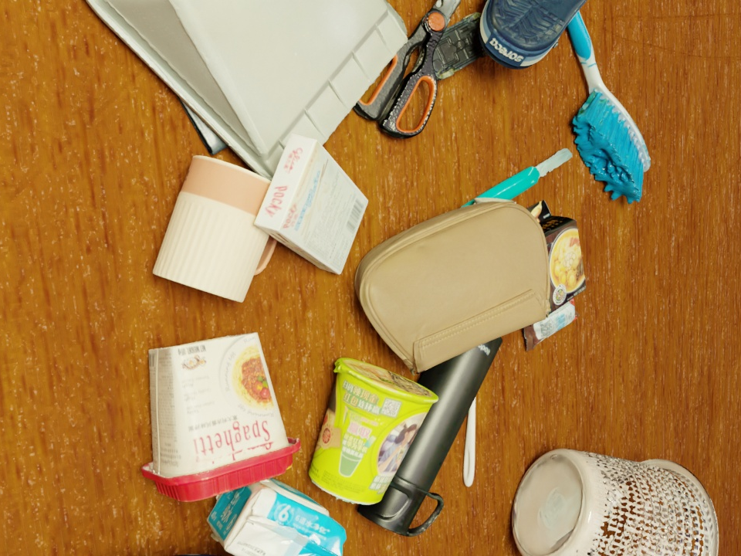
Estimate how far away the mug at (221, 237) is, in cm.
62.7
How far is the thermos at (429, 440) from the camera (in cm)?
80.4
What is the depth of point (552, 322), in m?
0.93
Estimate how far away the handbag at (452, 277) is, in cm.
75.7
